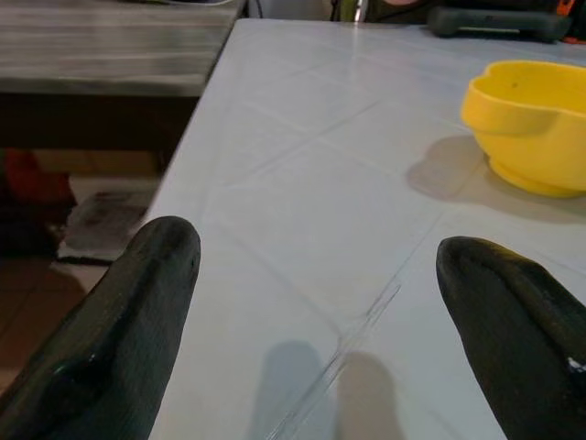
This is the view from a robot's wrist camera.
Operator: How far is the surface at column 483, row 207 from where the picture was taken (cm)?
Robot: I'd estimate 21.5 cm.
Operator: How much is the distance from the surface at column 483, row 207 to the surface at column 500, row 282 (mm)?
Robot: About 157 mm, straight-line.
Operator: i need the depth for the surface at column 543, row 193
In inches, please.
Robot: The camera is 8.9 in from the surface at column 543, row 193.
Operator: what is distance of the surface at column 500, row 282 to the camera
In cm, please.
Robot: 7.5 cm.
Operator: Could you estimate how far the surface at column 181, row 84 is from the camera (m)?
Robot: About 0.373 m from the camera.
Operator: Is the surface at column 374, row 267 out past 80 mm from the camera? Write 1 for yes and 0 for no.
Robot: 1
